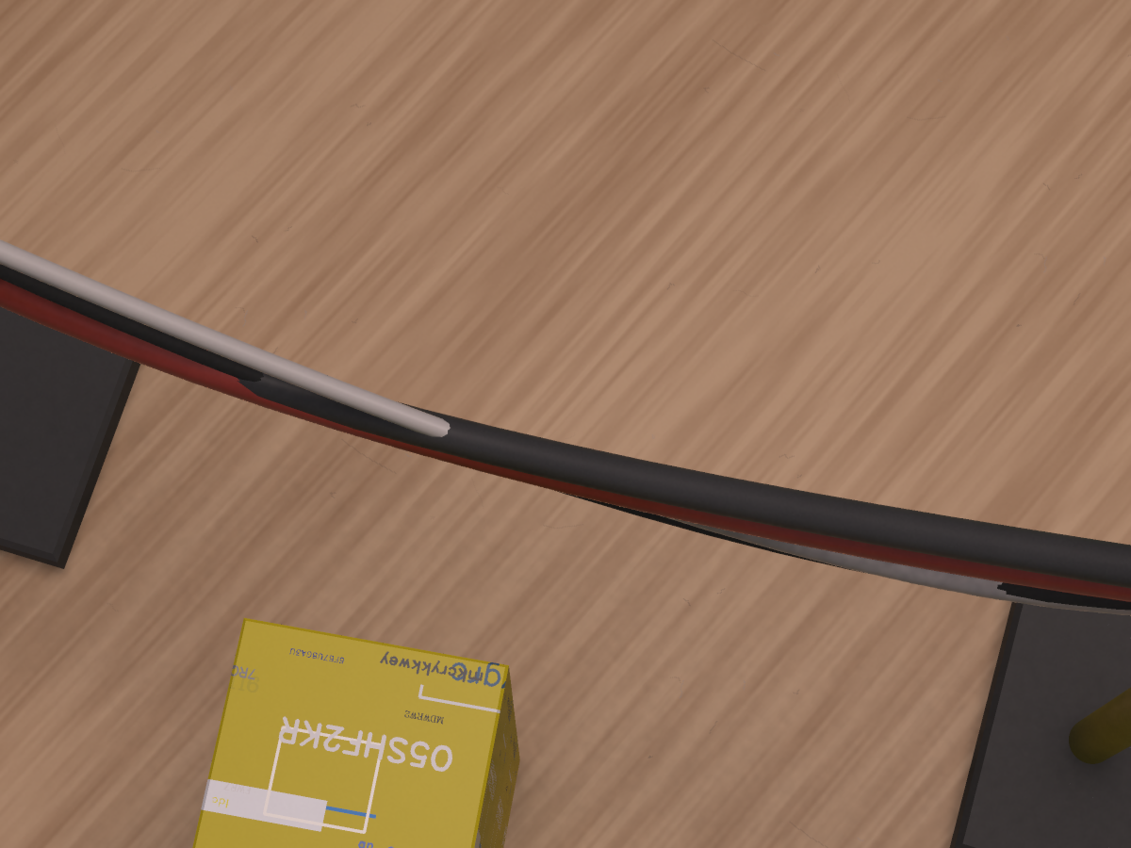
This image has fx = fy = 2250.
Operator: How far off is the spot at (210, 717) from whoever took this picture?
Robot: 75.9 cm
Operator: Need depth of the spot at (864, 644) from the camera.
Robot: 76.7 cm
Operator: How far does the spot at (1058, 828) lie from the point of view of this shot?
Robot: 73.5 cm
